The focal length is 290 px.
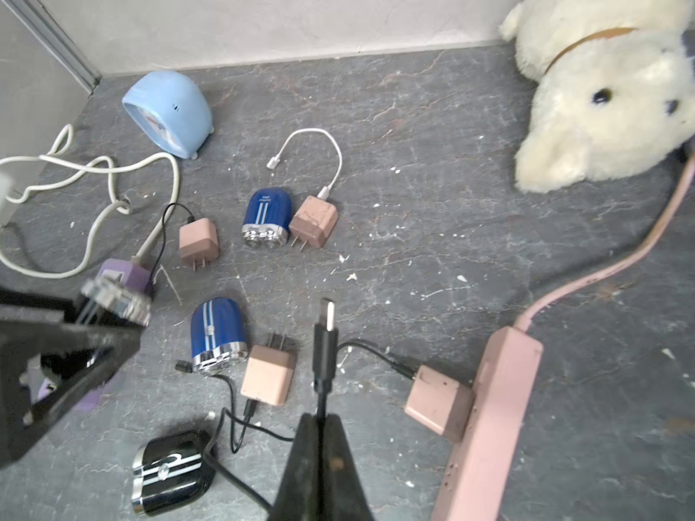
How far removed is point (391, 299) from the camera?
0.310 metres

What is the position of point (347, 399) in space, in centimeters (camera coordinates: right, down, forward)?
(-0.1, 12.3, 27.7)

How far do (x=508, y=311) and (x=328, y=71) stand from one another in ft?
1.353

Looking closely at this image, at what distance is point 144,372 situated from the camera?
311mm

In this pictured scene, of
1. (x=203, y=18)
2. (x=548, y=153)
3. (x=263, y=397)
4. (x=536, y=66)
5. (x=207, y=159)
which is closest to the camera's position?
(x=263, y=397)

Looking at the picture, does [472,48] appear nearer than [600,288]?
No

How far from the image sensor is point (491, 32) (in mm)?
429

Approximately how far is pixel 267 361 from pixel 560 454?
0.251m

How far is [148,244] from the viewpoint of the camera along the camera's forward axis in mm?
376

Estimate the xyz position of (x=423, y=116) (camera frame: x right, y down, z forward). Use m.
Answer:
(0.100, -0.181, 0.401)

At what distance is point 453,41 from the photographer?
0.448m

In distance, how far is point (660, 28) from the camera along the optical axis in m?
0.275

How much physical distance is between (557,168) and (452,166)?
0.357 feet

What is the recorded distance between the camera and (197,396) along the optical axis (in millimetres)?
294

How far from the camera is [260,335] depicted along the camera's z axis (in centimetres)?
31.1

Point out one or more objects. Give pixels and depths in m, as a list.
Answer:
- pink strip [491, 428]: 0.218 m

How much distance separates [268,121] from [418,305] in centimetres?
33.9

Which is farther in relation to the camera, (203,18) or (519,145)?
(203,18)
